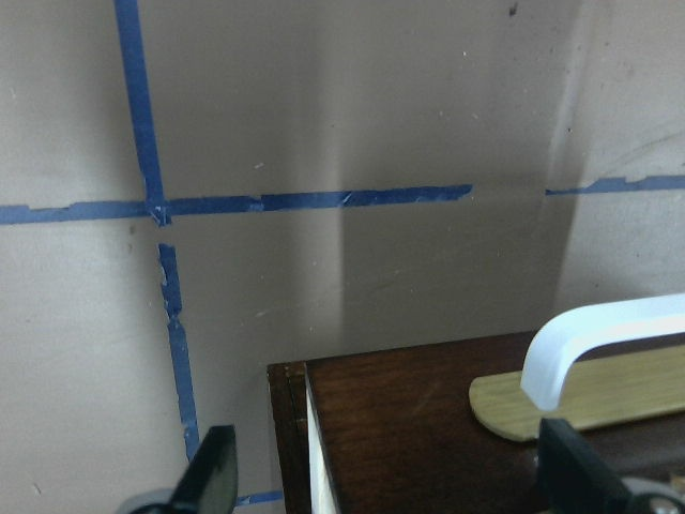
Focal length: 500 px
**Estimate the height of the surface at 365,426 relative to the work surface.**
4.4 in

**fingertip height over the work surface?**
6.2 in

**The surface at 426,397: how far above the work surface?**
4.0 in

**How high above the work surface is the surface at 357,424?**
4.3 in

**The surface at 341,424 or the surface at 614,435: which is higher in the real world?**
The surface at 614,435

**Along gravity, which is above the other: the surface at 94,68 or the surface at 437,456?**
The surface at 437,456

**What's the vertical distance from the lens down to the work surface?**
10.7 in

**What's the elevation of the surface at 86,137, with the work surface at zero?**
0.0 in

